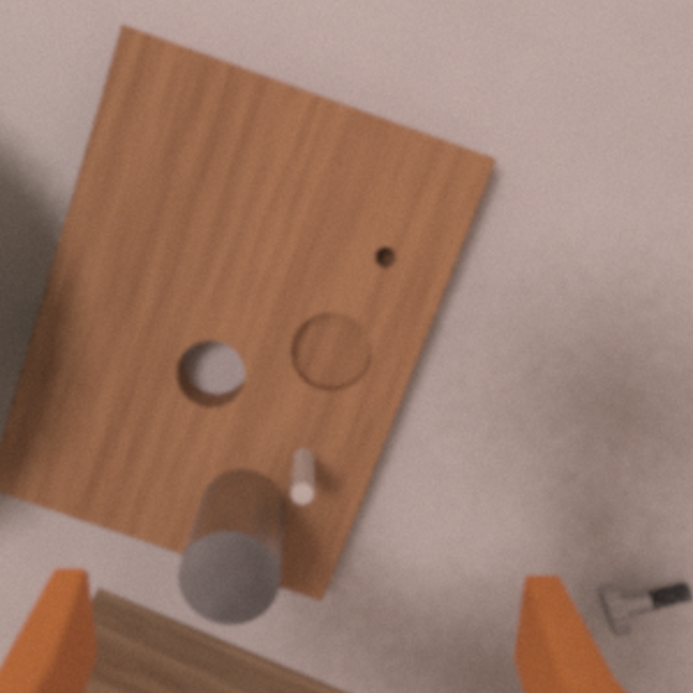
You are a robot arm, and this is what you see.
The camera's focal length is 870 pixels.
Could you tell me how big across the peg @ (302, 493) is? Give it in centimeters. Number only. 0.6
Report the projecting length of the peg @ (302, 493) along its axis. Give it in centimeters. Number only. 2.6
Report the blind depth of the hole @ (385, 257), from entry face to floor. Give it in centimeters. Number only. 1.0
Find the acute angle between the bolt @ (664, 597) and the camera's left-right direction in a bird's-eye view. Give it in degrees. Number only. 16
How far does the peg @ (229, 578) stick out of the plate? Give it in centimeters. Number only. 4.1
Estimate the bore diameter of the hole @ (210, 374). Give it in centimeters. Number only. 1.9
